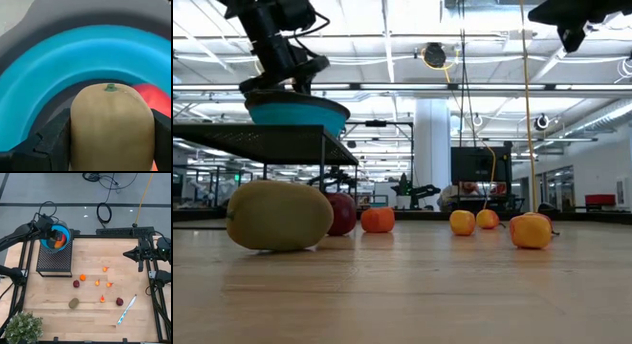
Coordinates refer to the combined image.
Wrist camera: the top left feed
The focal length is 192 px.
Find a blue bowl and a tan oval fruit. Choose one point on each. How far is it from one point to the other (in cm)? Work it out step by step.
Blue bowl: pixel (20, 110), depth ≈ 13.1 cm
Tan oval fruit: pixel (110, 124), depth ≈ 8.4 cm
Offset across the image ≈ 5.7 cm
Depth offset = 13.1 - 8.4 = 4.7 cm
Total distance = √(offset across the image² + depth offset²) = √(5.7² + 4.7²) = 7.4 cm
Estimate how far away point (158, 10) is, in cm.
13.1
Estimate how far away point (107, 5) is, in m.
0.127
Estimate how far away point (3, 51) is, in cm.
11.4
